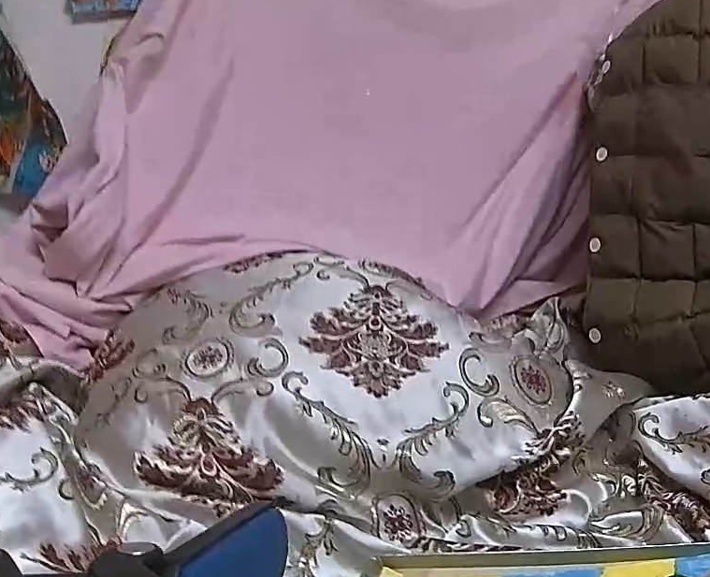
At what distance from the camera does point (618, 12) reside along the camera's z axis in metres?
1.219

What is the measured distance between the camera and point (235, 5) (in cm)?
119.7

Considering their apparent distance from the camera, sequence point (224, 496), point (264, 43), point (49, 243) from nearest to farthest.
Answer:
1. point (224, 496)
2. point (49, 243)
3. point (264, 43)

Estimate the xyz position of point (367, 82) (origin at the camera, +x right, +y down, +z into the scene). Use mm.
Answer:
(11, -370, 1227)

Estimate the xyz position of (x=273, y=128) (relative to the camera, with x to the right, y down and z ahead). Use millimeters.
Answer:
(-151, -281, 1216)

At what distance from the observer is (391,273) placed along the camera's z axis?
3.397 feet

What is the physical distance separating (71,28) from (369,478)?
3.545ft

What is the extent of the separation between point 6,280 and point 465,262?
78.3 centimetres

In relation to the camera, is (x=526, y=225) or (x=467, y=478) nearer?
(x=467, y=478)

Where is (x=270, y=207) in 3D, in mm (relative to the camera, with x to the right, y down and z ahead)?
(-143, -135, 1160)

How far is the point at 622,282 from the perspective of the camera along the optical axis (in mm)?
997

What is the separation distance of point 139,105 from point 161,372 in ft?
1.693

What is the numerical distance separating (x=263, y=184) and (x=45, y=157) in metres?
0.457

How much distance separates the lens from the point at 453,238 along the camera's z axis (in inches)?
49.25

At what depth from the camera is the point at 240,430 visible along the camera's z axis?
2.453 ft

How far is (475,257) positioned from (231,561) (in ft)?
3.803

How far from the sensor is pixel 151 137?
1116 mm

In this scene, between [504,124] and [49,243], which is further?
[504,124]

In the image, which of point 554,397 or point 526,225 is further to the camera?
point 526,225

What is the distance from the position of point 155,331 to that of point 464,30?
76.4 cm

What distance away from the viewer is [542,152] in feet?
4.115

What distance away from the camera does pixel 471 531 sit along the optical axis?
725mm

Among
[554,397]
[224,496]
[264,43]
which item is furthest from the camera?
[264,43]
